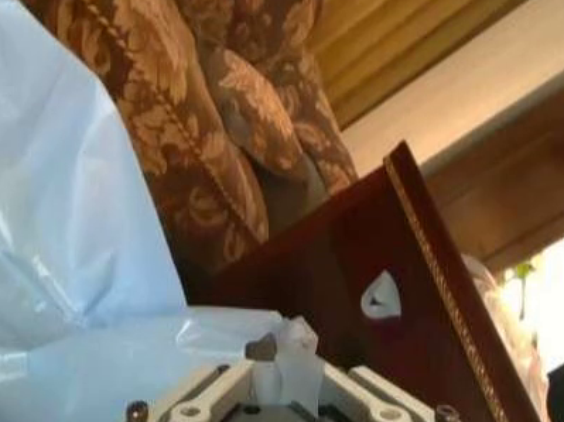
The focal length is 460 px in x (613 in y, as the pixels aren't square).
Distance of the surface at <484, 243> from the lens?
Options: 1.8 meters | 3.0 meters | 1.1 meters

3.0 meters

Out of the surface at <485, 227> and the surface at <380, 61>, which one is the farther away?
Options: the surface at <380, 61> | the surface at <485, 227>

the surface at <380, 61>

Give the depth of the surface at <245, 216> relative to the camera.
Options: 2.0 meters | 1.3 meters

1.3 meters

